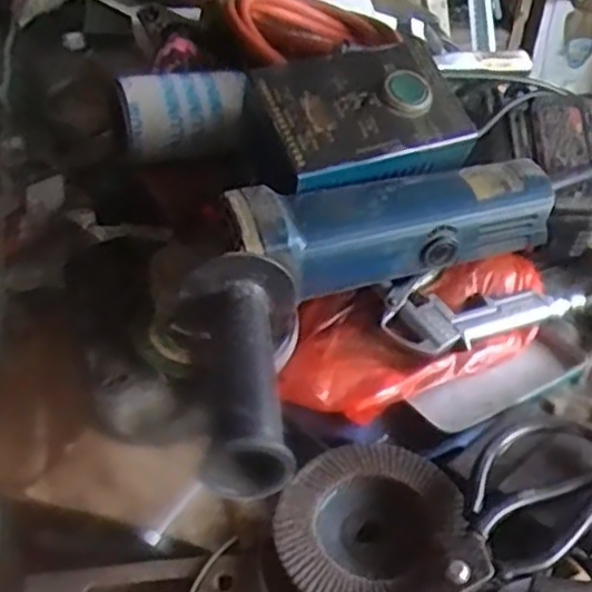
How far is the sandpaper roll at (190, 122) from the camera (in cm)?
60.2
